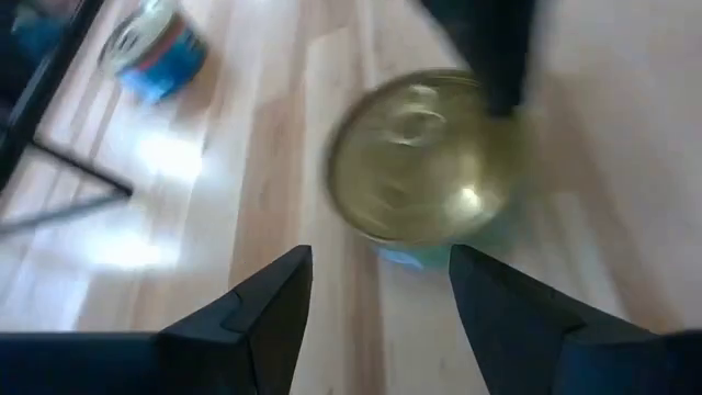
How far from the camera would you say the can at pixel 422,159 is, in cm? Close to 16.8 cm.
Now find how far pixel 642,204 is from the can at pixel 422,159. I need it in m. 0.089 m
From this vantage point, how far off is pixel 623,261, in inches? 5.2 in.
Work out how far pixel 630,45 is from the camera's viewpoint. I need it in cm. Looks like 17.2 cm.
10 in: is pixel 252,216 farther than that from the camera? no
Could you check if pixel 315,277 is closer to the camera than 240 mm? yes
